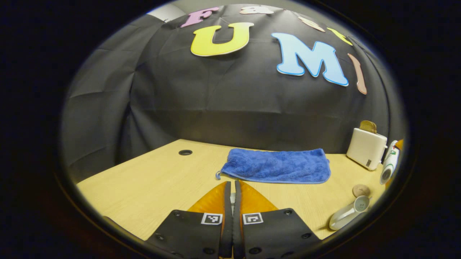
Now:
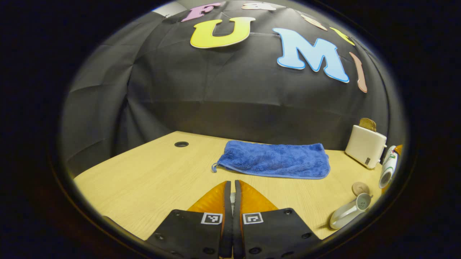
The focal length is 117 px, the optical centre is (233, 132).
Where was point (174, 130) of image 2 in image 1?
[177, 138]
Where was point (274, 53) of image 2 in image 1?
[274, 59]
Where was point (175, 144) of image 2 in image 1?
[179, 152]
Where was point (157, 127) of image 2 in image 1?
[161, 135]
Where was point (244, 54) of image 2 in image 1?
[244, 62]
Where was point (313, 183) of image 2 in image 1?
[314, 187]
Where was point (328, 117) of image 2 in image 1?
[328, 122]
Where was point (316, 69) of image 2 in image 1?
[315, 74]
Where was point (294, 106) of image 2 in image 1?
[294, 113]
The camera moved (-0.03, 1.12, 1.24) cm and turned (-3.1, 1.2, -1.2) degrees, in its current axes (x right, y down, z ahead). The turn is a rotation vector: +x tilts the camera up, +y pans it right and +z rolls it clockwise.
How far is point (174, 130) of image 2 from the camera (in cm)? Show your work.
Match in image 1: (177, 138)
Lens distortion: too large to triangulate
Depth ≈ 61.5 cm
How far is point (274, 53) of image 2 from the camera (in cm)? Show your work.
Match in image 1: (274, 59)
Lens distortion: too large to triangulate
Depth ≈ 37.5 cm
